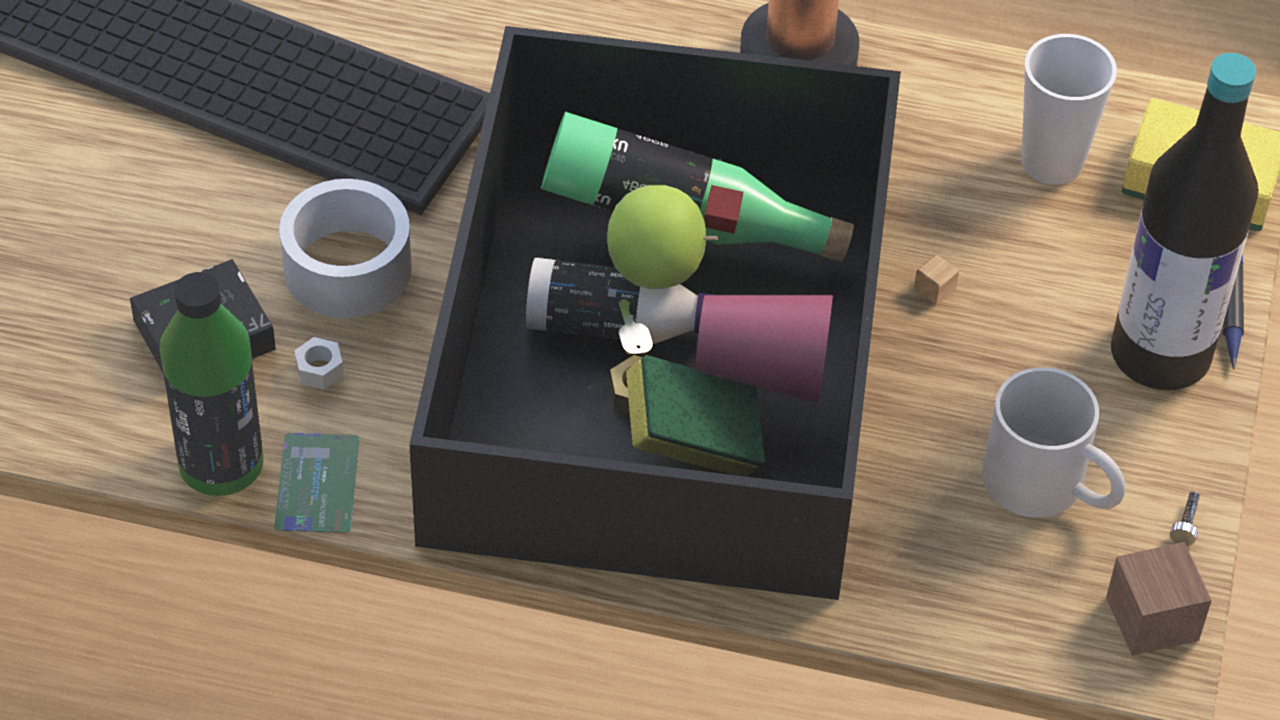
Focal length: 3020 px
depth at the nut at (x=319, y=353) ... 222 centimetres
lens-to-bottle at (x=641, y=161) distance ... 222 centimetres
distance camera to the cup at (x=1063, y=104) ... 227 centimetres
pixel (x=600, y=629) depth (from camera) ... 300 centimetres
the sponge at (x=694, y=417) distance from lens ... 213 centimetres
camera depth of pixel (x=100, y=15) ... 242 centimetres
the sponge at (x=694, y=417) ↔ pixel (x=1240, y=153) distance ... 42 centimetres
